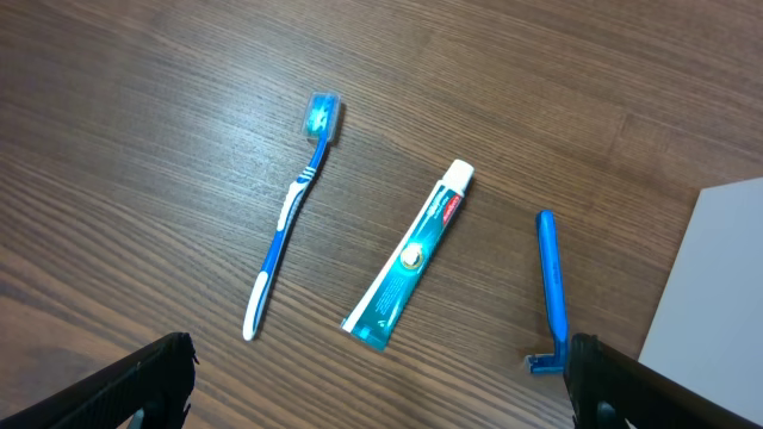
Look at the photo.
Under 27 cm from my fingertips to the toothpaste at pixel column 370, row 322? Yes.
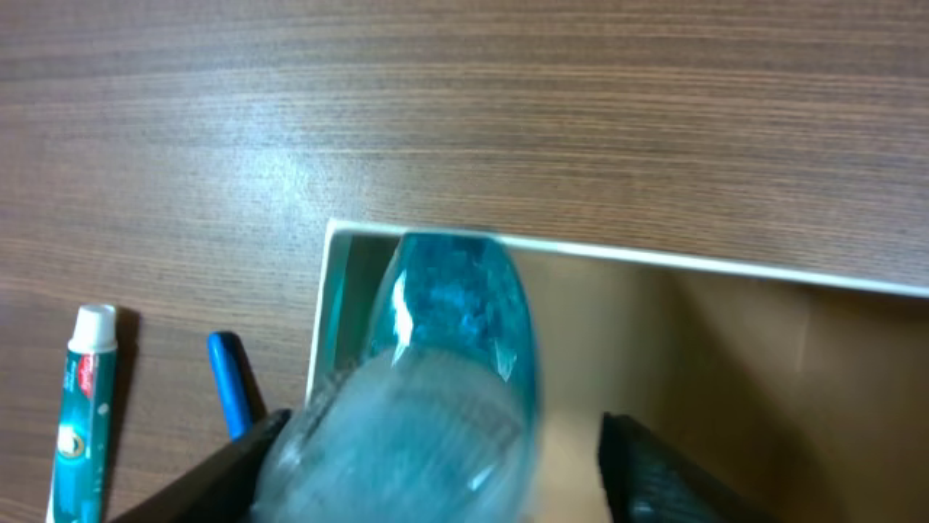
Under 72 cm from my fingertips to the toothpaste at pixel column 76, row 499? Yes.
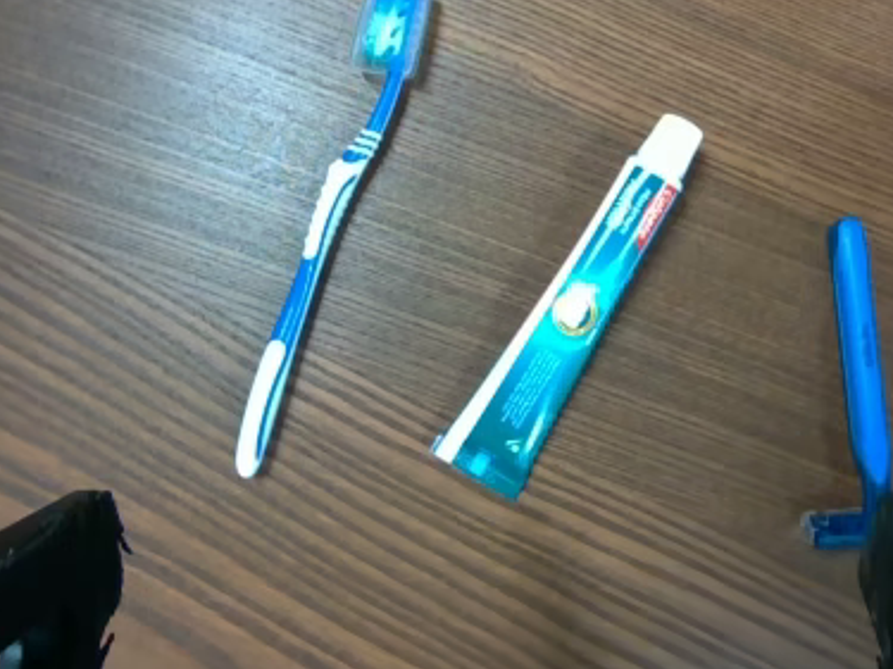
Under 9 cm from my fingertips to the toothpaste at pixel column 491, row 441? No.
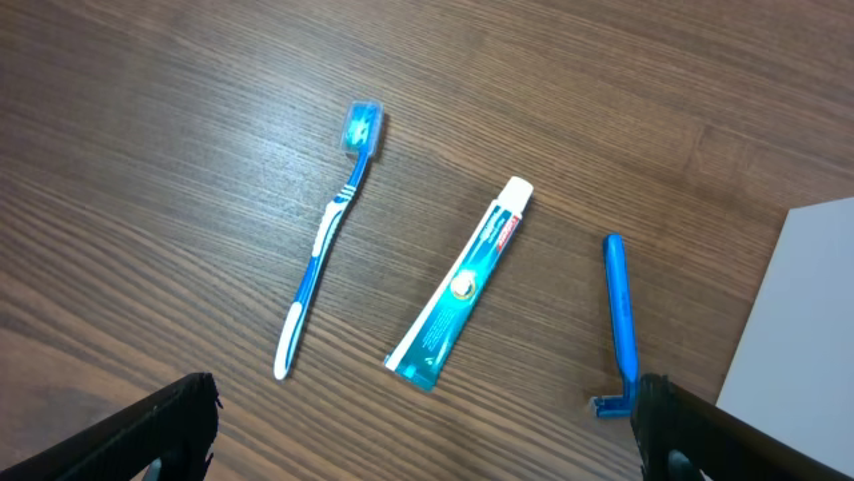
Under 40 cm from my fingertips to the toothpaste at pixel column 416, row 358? Yes.
